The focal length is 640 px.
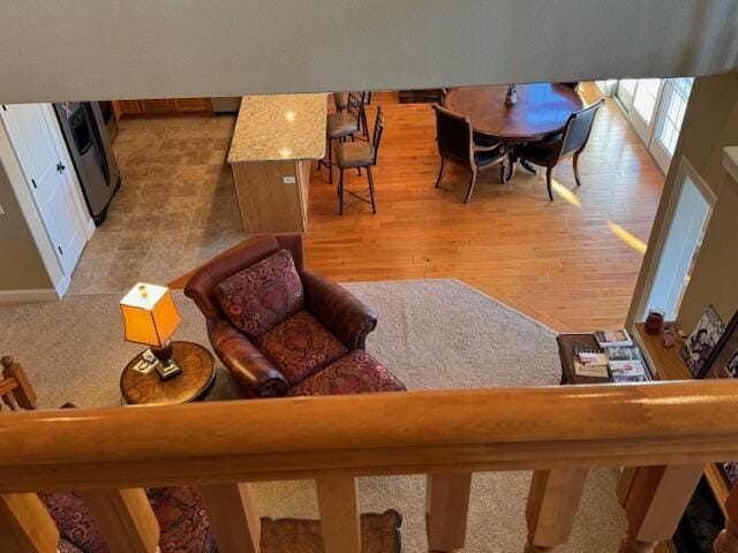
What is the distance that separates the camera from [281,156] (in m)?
5.99

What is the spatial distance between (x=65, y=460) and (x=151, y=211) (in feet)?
21.8

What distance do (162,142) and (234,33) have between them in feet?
19.6

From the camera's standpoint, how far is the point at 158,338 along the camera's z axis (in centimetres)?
399

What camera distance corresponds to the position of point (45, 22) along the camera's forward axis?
8.97ft

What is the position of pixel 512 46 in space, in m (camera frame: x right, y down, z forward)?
(0.63, -1.02, 2.84)

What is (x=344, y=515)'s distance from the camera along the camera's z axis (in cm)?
84

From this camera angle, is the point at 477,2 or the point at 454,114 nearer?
the point at 477,2

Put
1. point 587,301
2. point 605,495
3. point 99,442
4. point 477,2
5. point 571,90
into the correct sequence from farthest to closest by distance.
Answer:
1. point 571,90
2. point 587,301
3. point 605,495
4. point 477,2
5. point 99,442

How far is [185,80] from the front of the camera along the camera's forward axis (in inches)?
114

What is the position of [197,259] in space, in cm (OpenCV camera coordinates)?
(-166, -16, 622)

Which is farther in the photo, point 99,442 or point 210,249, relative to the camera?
point 210,249

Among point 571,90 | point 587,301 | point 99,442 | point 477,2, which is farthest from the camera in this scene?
point 571,90

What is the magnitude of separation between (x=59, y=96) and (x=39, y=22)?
12.7 inches

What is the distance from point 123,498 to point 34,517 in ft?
0.44

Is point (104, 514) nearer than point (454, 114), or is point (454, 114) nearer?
point (104, 514)

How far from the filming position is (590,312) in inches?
216

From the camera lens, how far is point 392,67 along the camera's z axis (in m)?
2.90

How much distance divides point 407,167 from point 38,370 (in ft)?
14.6

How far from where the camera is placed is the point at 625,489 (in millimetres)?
901

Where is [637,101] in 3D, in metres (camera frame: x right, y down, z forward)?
(3.30, -2.15, 7.91)

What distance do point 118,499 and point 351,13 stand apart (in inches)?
94.8

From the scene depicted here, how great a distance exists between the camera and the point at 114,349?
5.29 m
